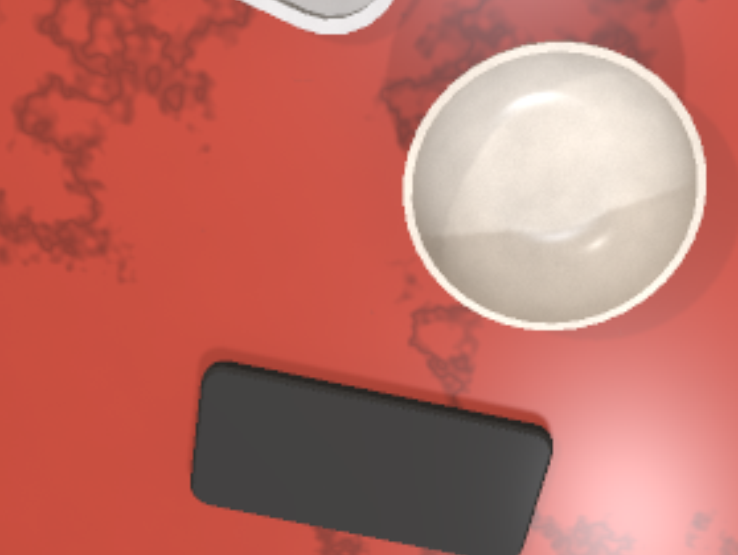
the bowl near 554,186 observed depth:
39 centimetres
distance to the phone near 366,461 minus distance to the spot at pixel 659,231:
7 centimetres
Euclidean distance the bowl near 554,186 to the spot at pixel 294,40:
11 centimetres
